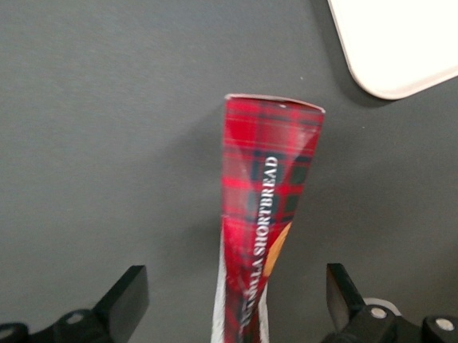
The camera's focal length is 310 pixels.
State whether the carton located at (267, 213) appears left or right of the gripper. right
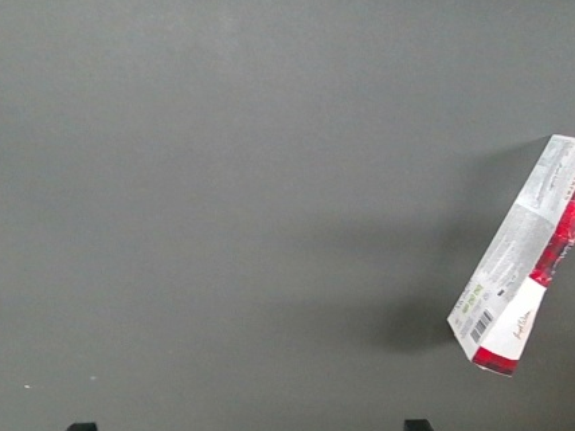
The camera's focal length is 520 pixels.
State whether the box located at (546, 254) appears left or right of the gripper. right
